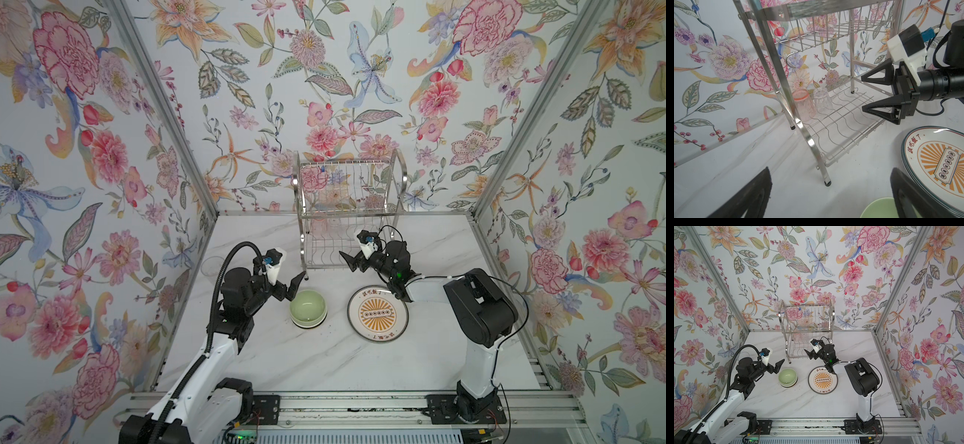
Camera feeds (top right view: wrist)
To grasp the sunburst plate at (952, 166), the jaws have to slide right.
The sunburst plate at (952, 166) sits 28.4 cm from the camera.
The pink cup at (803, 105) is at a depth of 37.8 cm.
